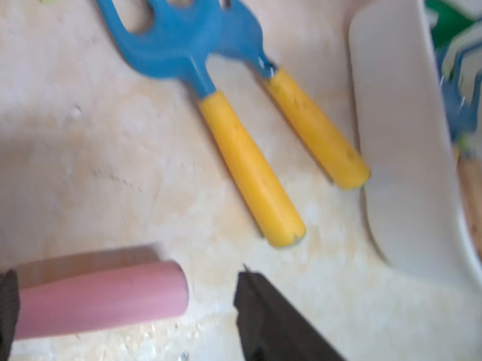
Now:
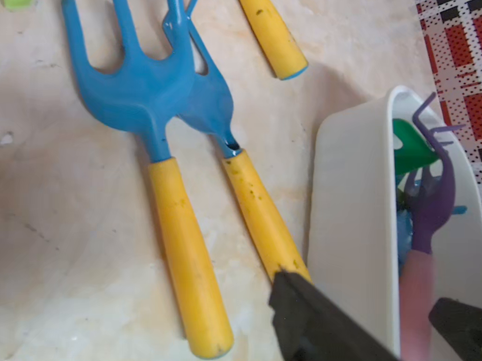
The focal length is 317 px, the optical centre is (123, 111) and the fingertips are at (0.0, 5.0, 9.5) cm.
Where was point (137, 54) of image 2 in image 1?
[165, 8]
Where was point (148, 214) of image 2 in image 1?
[208, 145]
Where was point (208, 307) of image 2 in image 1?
[278, 207]
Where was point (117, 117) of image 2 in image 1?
[161, 68]
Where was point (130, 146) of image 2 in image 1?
[178, 91]
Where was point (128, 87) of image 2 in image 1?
[164, 39]
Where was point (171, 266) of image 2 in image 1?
[238, 183]
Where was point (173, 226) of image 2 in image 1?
[232, 149]
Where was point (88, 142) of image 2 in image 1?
[141, 97]
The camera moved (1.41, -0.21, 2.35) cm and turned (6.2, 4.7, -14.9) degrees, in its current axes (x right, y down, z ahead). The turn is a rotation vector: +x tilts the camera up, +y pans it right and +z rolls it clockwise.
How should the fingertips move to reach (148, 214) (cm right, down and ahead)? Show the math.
Same point in image 1: (208, 145)
Lens distortion: small, but non-square pixels can throw off triangulation
Estimated depth ≈ 19.2 cm
Right of the camera ≈ 1.5 cm
Down from the camera ≈ 5.9 cm
Offset = (right, down, depth) - fingertips = (1.5, 5.9, 19.2) - (0.0, 5.0, 9.5) = (1.5, 0.9, 9.7) cm
Between the fingers? no
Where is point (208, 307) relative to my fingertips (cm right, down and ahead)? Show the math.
Same point in image 1: (278, 207)
Lens distortion: small, but non-square pixels can throw off triangulation
Estimated depth ≈ 17.0 cm
Right of the camera ≈ 4.6 cm
Down from the camera ≈ 9.9 cm
Offset = (right, down, depth) - fingertips = (4.6, 9.9, 17.0) - (0.0, 5.0, 9.5) = (4.6, 4.9, 7.5) cm
Between the fingers? no
